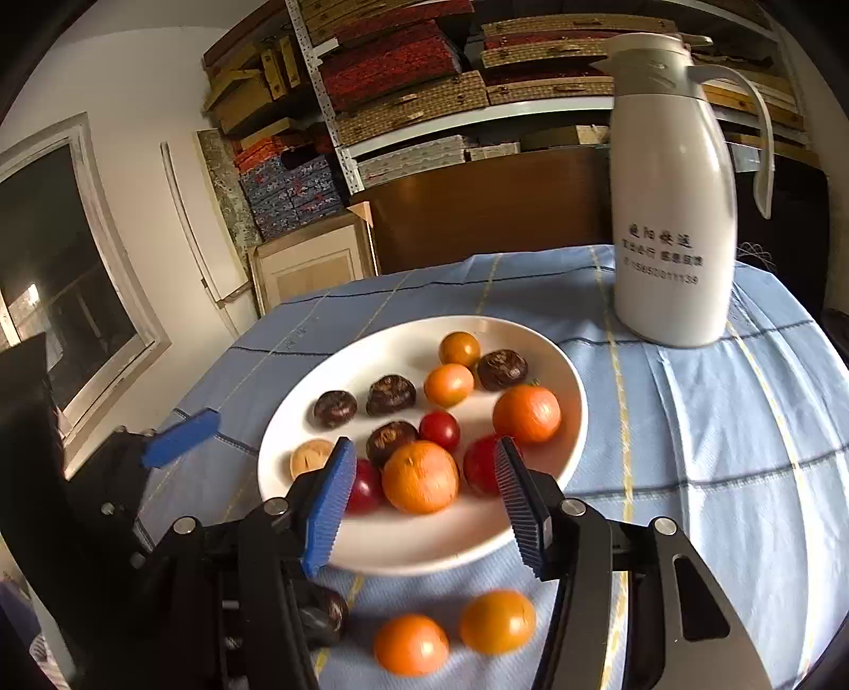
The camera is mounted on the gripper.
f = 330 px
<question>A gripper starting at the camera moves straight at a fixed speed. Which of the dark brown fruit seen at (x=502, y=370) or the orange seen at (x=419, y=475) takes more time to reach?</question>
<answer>the dark brown fruit</answer>
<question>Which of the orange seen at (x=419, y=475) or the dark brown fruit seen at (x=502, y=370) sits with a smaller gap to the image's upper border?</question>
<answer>the dark brown fruit</answer>
